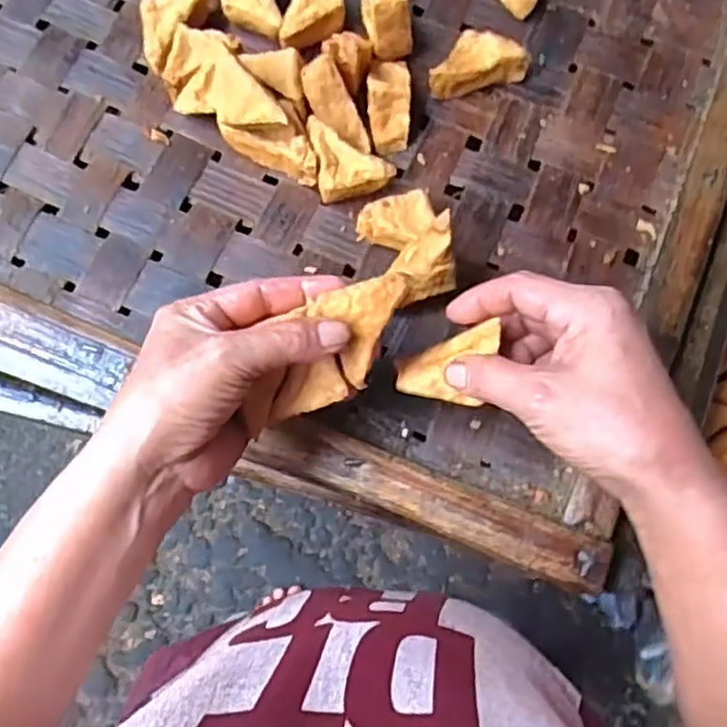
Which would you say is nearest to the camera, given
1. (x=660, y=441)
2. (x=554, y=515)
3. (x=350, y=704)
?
(x=350, y=704)

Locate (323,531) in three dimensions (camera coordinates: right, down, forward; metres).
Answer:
(-0.073, 0.310, 1.314)

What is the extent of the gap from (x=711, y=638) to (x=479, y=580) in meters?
1.030

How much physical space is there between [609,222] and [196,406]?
1.055ft

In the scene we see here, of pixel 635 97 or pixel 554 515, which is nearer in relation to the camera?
pixel 554 515

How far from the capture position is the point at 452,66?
1.674 ft

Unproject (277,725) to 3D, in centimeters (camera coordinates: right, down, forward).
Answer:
(-3.1, 13.3, 26.2)

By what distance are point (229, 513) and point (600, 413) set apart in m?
1.078

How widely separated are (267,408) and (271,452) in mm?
66

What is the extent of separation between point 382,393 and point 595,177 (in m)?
0.220

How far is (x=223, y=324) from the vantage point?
1.252 ft

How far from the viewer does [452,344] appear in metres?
0.407

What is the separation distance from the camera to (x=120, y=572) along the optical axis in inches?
13.44

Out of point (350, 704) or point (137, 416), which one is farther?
point (137, 416)

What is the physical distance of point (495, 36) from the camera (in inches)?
20.12

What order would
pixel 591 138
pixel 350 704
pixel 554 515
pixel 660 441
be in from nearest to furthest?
pixel 350 704, pixel 660 441, pixel 554 515, pixel 591 138

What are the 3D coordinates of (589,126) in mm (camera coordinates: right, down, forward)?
(163, -171, 515)

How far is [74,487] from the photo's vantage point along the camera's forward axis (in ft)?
1.080

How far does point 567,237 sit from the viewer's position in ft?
1.623

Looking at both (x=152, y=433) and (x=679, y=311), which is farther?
(x=679, y=311)

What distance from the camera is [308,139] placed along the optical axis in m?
0.488

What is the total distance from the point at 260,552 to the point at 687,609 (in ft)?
3.406

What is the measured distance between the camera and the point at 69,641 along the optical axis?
33.0cm
